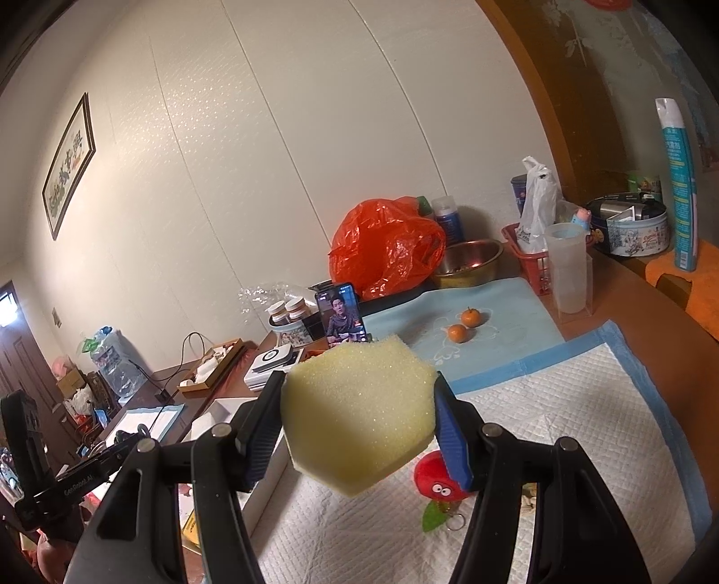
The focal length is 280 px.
Tell me how far into the scene the spot at pixel (529, 380) sits, measured from the camera. Measure in centimeters. No need to be exact. Number only.
31

distance from camera to the spot at pixel (399, 439)? Measure in centimeters. No need to be exact. Number only.
9

How far is the spot at pixel (400, 171) to the spot at pixel (437, 492)? Measure in centimeters. No need to be exact. Number only.
77

Tell me which of the spot at pixel (390, 161) and the spot at pixel (516, 227) is more distant from the lens.
spot at pixel (390, 161)

Find the depth of the spot at pixel (336, 151). Measure in centimeters. No need to be exact. Number only.
73

checking depth order, the spot at pixel (437, 492) or the spot at pixel (400, 171) nearer the camera?
spot at pixel (437, 492)

Tell me how far it is between the spot at pixel (399, 439) and the spot at pixel (529, 380). Measure in centimeters. No need to be exact. Number only.
32

